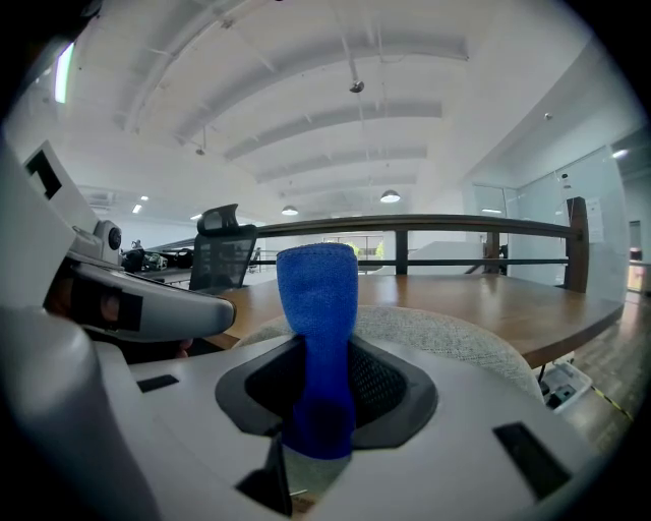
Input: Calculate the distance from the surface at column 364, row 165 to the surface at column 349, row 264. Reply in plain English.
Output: About 4.88 m apart.
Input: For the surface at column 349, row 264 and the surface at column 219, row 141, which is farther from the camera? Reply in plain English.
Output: The surface at column 219, row 141 is further away.
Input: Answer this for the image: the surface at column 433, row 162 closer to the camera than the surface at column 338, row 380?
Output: No
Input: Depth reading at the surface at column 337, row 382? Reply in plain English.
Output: Depth: 0.09 m.
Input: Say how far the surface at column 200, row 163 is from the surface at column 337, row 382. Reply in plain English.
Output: It's about 5.11 m.
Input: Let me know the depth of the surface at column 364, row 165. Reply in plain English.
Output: The depth is 4.00 m.
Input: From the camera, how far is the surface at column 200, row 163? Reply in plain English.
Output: Roughly 2.99 m.
